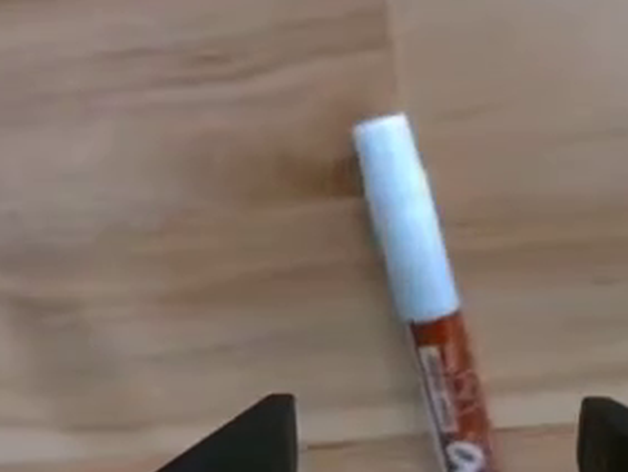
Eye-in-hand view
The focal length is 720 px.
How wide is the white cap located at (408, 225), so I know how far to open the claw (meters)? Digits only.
0.010
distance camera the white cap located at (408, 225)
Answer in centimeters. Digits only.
11.4
